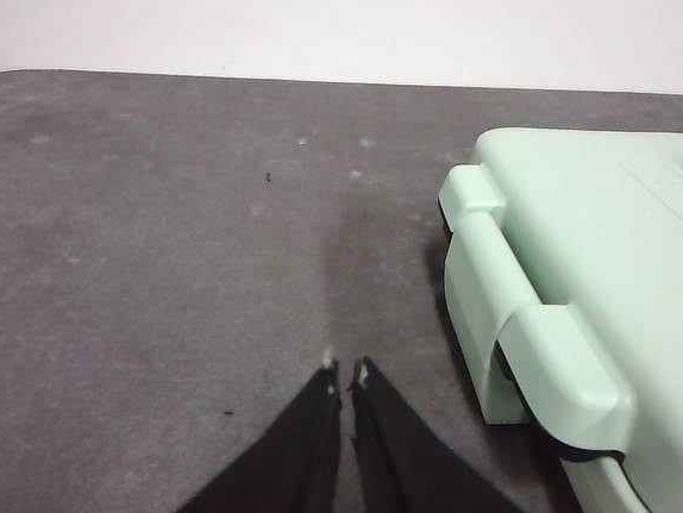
<question>The spot at <133, 205> or the flat griddle at <601, 270>, which one's closer?</question>
<answer>the flat griddle at <601, 270></answer>
<question>For this image, determine the depth of the grey table at <173, 258>. A rough figure will do.</question>
<answer>0.35 m</answer>
<question>Determine whether the spot at <590, 368> or the spot at <104, 341> is closer to the camera.</question>
<answer>the spot at <590, 368></answer>
<question>How far back from the lens is the spot at <653, 205>? A rough figure will do.</question>
<answer>0.26 m</answer>
<question>How far from the camera would you say the spot at <254, 224> is? A rough figure will do.</question>
<answer>0.39 m</answer>
